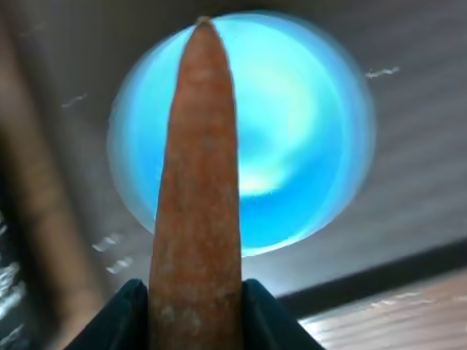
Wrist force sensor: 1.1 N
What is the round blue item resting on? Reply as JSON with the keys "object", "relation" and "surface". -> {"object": "blue bowl", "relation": "on", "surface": "dark grey surface"}
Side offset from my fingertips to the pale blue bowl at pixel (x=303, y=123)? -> 6.8 centimetres to the right to line up with the pale blue bowl at pixel (x=303, y=123).
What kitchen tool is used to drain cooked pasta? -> A colander
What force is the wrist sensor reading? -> The wrist sensor reads 1.1 N.
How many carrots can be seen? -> Just one
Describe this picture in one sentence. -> A gripper holds a carrot up close to the camera, with a blurry bright blue bowl on a dark surface behind it.
